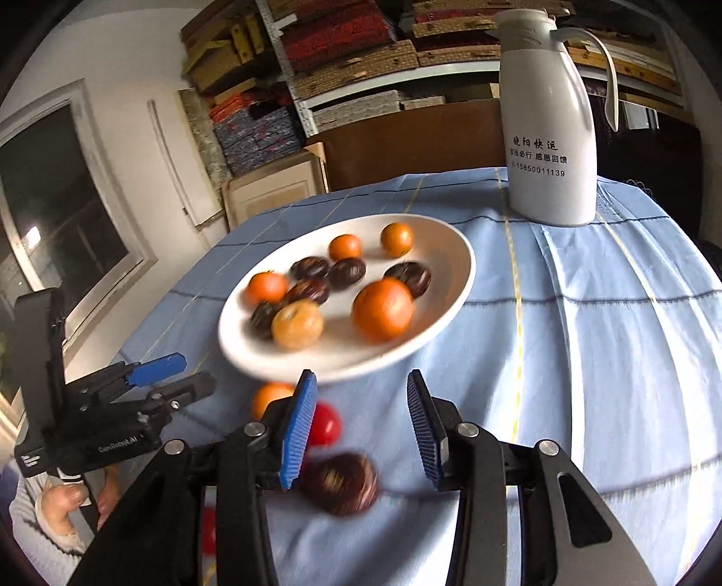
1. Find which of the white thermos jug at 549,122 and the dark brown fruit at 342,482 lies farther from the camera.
white thermos jug
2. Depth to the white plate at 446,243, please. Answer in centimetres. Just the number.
27.0
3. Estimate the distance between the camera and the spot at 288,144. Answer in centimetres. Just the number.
119.6
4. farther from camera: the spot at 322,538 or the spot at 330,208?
spot at 330,208
